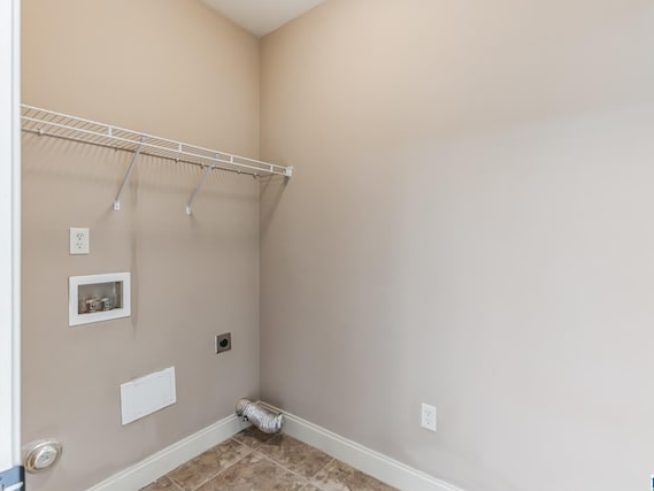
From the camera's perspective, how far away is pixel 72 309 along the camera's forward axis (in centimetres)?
147

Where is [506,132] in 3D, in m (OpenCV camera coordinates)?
(0.74, -0.46, 1.41)

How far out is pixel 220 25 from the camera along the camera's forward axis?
2.03 metres

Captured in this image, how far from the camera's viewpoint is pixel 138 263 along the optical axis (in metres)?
1.70

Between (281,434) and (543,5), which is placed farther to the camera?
(281,434)

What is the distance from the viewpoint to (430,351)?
5.28ft

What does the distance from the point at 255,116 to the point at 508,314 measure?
1.86 m

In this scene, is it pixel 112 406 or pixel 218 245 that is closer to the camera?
pixel 112 406

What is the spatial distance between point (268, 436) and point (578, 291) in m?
1.83

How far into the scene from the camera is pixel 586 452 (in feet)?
4.14

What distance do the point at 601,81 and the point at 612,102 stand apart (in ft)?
0.29

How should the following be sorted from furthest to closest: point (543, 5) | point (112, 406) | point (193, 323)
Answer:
point (193, 323), point (112, 406), point (543, 5)

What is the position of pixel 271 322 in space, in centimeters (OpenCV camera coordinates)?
(-36, 50, 223)

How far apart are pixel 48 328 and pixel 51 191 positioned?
0.56 meters

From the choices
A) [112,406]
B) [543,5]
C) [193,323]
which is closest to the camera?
[543,5]

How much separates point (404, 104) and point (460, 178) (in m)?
0.48

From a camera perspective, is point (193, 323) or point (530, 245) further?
point (193, 323)

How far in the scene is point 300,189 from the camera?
206 centimetres

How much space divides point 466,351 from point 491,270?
1.23 ft

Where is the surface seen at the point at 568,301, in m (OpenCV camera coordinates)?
(0.91, 0.21, 1.29)

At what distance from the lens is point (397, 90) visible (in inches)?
66.9

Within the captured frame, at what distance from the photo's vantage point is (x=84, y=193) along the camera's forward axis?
4.92 feet

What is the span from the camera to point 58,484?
56.7 inches
